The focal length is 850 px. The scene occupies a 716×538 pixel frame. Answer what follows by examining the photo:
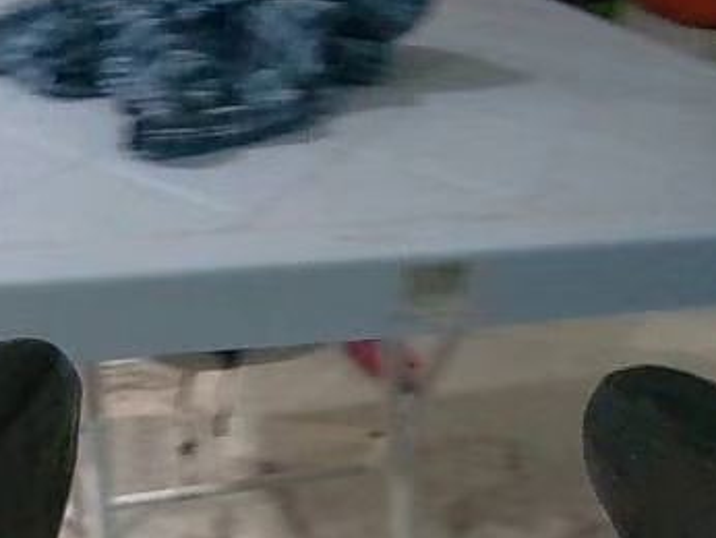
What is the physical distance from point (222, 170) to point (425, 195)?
0.106 meters

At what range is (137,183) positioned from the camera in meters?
0.421

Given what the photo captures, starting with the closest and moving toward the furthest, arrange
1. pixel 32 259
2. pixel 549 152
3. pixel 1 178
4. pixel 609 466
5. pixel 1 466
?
pixel 1 466 → pixel 609 466 → pixel 32 259 → pixel 1 178 → pixel 549 152

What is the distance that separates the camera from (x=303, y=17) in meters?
0.554

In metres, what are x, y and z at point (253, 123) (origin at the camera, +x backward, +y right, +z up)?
(-0.486, -0.060, 0.082)

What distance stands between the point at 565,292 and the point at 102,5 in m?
0.357

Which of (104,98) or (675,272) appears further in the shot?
(104,98)

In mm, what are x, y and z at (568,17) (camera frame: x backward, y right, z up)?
(-902, 212, 253)

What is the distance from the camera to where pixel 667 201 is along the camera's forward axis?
45.2 centimetres

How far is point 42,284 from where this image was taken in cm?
32.6

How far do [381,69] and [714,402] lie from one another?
547 mm

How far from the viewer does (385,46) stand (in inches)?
23.83

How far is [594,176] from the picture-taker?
475 mm

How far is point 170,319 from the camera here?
0.343m

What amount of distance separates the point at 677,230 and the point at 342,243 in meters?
0.165

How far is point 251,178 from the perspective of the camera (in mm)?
434

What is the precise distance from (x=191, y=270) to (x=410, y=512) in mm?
646

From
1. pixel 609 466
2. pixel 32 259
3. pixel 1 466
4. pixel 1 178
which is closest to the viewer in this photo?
pixel 1 466

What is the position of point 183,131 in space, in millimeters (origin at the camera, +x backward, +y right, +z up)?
(-456, -94, 73)

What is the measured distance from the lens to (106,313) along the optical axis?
13.19 inches

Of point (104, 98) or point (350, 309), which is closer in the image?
point (350, 309)

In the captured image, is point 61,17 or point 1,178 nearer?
point 1,178

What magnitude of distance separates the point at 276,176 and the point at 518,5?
0.596m
